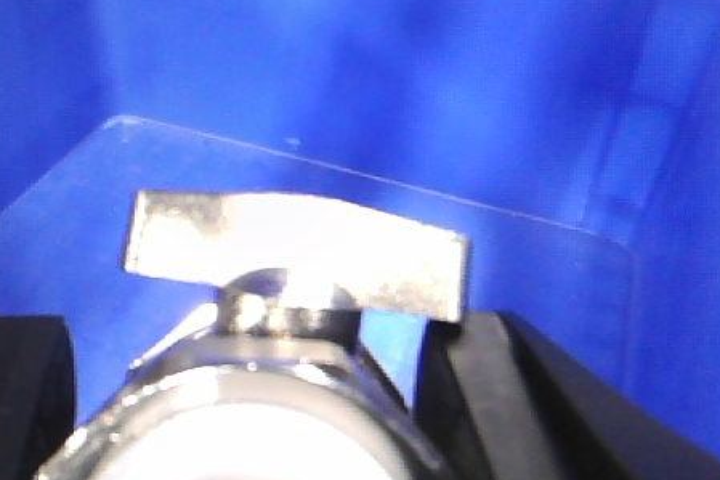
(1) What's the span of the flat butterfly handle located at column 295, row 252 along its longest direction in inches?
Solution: 1.9
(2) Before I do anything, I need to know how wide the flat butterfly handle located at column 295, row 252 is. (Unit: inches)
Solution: 0.6
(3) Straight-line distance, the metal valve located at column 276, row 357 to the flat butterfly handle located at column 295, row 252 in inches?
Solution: 0.7
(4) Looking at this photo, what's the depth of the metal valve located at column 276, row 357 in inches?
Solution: 3.8
